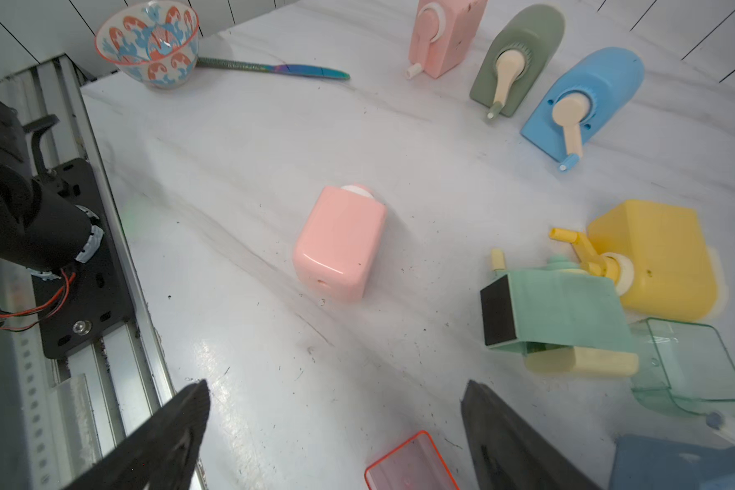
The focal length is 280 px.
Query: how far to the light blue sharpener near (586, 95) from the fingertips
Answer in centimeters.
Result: 32.5 cm
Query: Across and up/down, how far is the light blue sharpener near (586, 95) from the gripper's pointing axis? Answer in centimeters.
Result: 22.4 cm right, 8.6 cm up
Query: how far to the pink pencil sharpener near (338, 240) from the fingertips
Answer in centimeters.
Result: 11.6 cm
